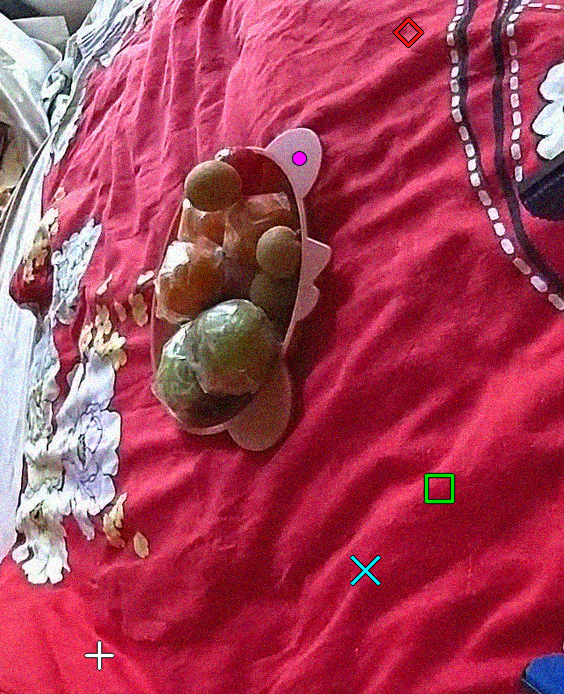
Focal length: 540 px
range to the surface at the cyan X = 19.2 centimeters
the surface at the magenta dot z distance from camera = 25.4 centimeters
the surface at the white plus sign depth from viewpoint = 35.3 centimeters
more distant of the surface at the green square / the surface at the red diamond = the surface at the red diamond
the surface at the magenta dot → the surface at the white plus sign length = 37.0 centimeters
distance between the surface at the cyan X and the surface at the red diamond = 24.8 centimeters
